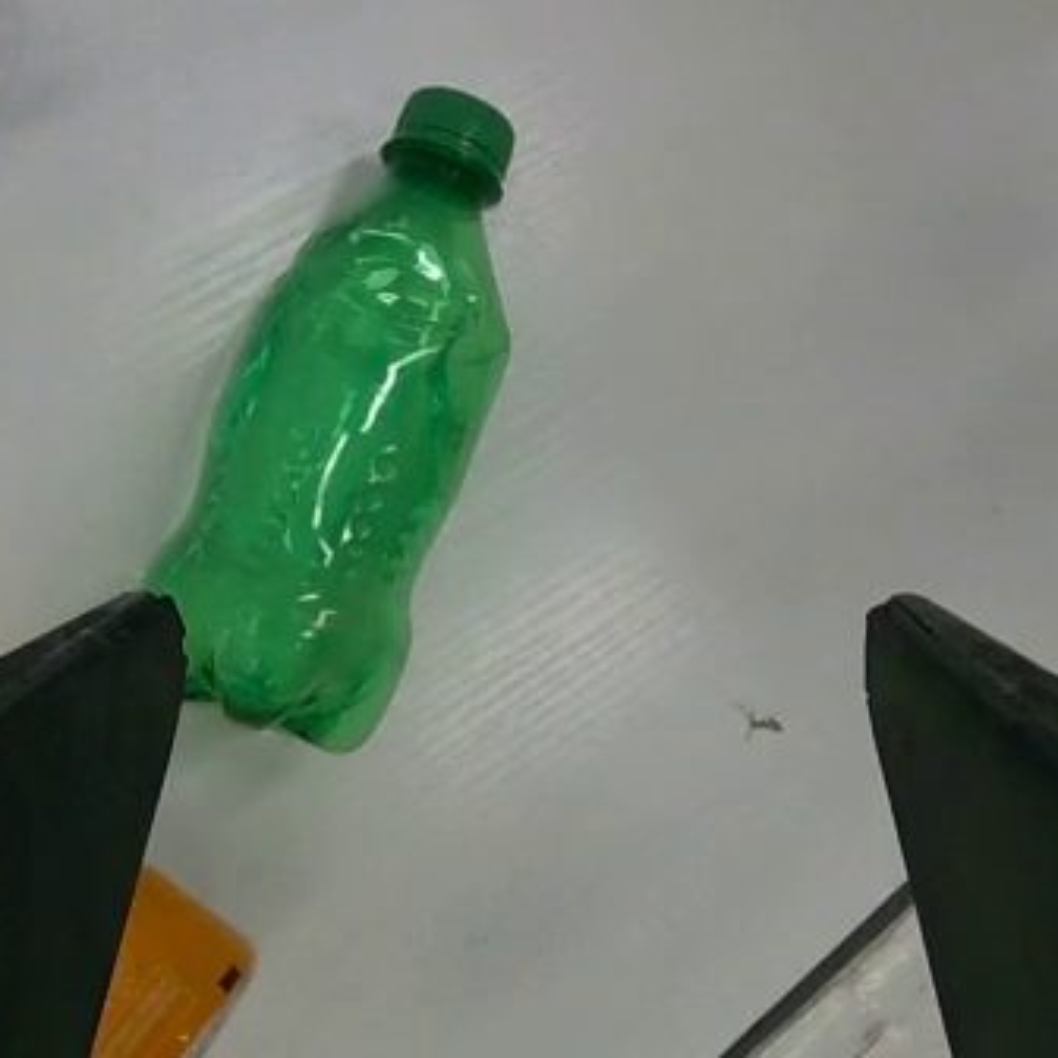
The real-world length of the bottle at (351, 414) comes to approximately 156 mm.
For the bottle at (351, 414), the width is 57 mm.
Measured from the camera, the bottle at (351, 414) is 272 mm away.
